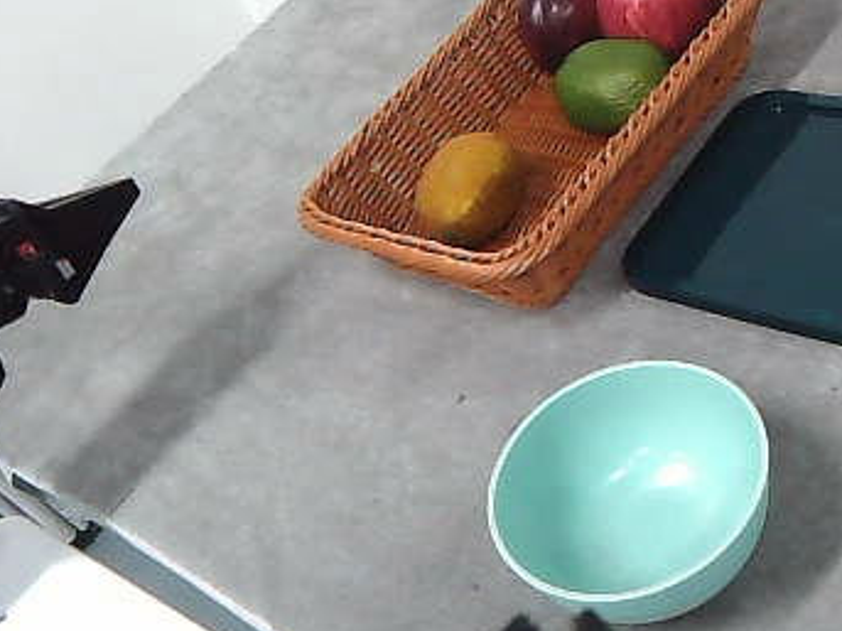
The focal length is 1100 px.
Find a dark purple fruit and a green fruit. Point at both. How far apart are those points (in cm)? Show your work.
Dark purple fruit: at (560, 20), depth ≈ 69.0 cm
Green fruit: at (605, 79), depth ≈ 63.9 cm
Offset in the image plane ≈ 5.7 cm
Depth offset = 69.0 − 63.9 = 5.1 cm
Total distance = √(offset in the image plane² + depth offset²) = √(5.7² + 5.1²) = 7.6 cm
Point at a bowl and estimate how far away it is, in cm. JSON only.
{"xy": [632, 487], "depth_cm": 50.5}
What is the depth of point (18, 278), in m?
0.57
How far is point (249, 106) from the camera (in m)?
0.89
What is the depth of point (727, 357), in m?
0.55
